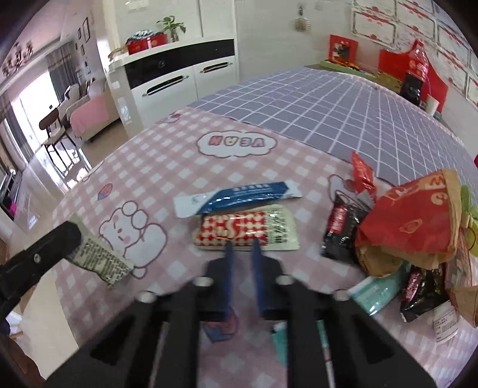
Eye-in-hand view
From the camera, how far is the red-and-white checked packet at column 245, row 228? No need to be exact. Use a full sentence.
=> The range from the camera to the red-and-white checked packet at column 245, row 228 is 0.13 m.
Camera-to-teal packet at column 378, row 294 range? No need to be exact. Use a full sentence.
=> From the viewpoint of this photo, the teal packet at column 378, row 294 is 0.09 m away.
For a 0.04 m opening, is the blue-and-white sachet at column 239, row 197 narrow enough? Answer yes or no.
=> yes
